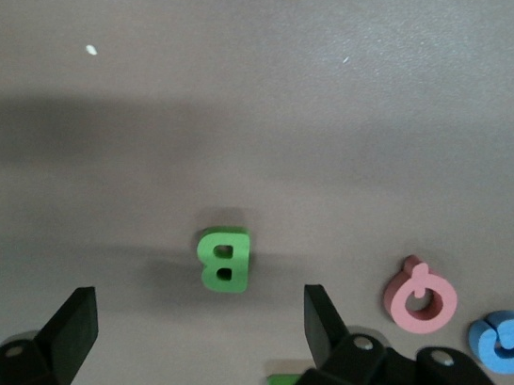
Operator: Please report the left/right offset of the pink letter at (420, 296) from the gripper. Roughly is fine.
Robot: 4 in right.
